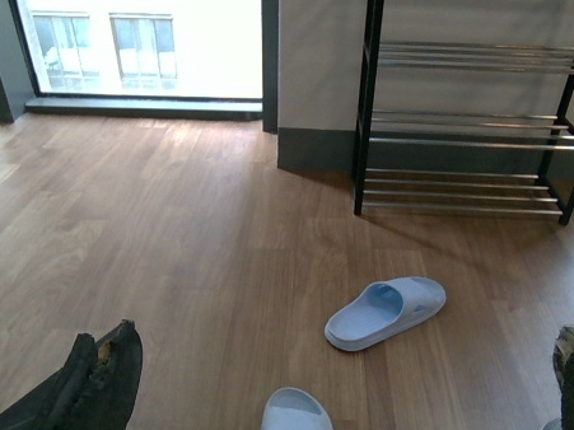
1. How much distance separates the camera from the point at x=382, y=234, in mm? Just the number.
1087
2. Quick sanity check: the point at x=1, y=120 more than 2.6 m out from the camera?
No
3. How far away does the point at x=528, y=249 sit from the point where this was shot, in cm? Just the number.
104.4
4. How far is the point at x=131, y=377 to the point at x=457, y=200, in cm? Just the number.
122.5
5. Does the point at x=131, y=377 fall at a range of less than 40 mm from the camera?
No
